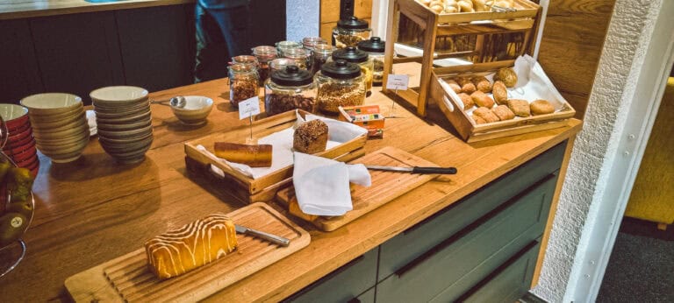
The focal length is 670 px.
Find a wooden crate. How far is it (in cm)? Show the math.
Position in the image: (264, 182)
Opposite edges: (187, 166), (364, 145)
Apparent span = sqrt((364 - 187)**2 + (166 - 145)**2) = 178 px
Physical span ~ 46.2 cm
Depth = focal length * physical span / apparent span = 670 * 46.2 / 178 = 173.9 cm
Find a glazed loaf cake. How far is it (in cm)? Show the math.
Position in the image: (190, 246)
Opposite edges: (148, 263), (234, 229)
Apparent span = sqrt((234 - 148)**2 + (263 - 229)**2) = 92 px
Physical span ~ 19.3 cm
Depth = focal length * physical span / apparent span = 670 * 19.3 / 92 = 140.6 cm
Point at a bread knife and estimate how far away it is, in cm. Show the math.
Position in the image: (415, 169)
Opposite edges: (365, 166), (455, 171)
Apparent span = sqrt((455 - 365)**2 + (171 - 166)**2) = 90 px
Physical span ~ 24.0 cm
Depth = focal length * physical span / apparent span = 670 * 24.0 / 90 = 178.7 cm
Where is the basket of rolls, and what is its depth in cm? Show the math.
Position in the image: (500, 101)
Opposite edges: (432, 97), (574, 109)
Apparent span = sqrt((574 - 432)**2 + (109 - 97)**2) = 143 px
Physical span ~ 45.8 cm
Depth = focal length * physical span / apparent span = 670 * 45.8 / 143 = 214.6 cm
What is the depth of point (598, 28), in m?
2.110
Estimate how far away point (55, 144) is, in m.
1.723
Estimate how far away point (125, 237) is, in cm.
151.7
